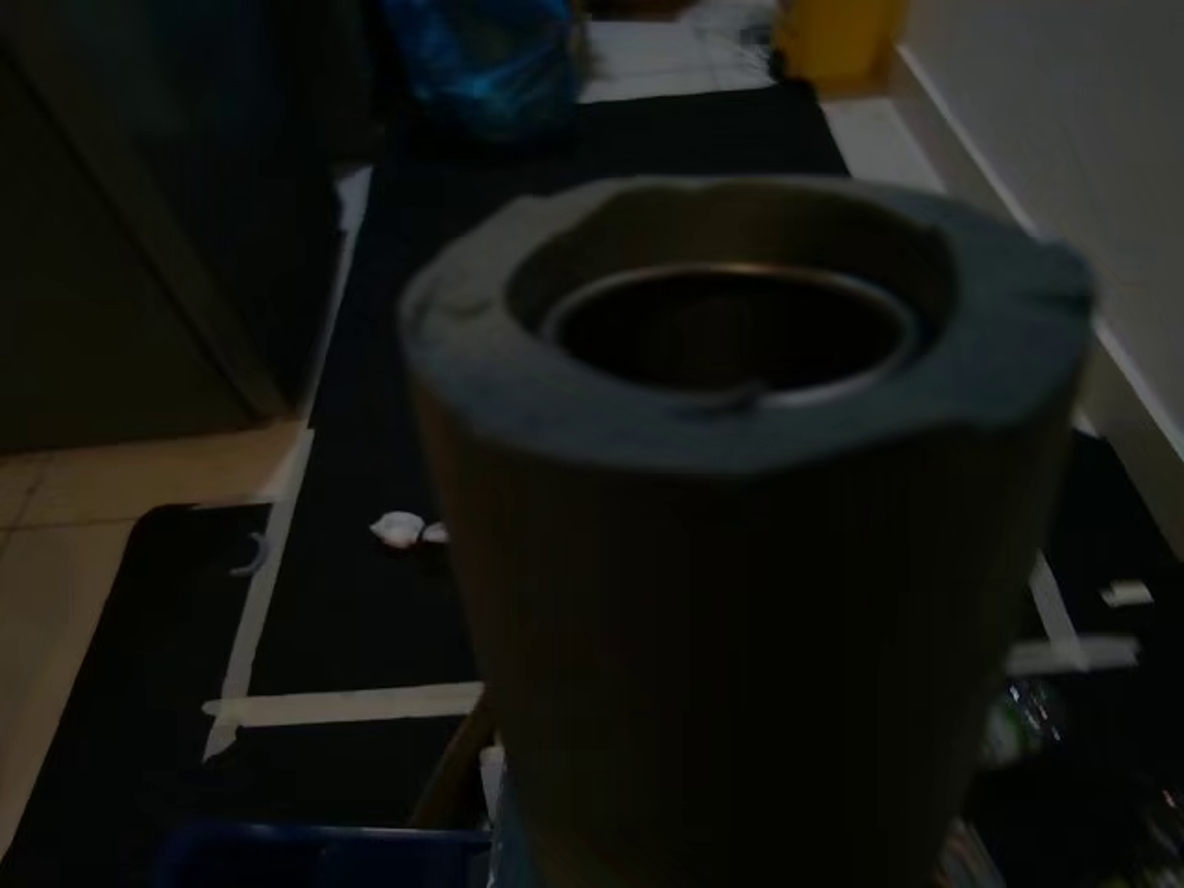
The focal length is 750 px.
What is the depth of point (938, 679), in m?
0.071
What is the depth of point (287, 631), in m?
0.886
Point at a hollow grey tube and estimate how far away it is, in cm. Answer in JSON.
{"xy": [746, 507], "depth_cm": 6.0}
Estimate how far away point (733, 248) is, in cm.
9.0
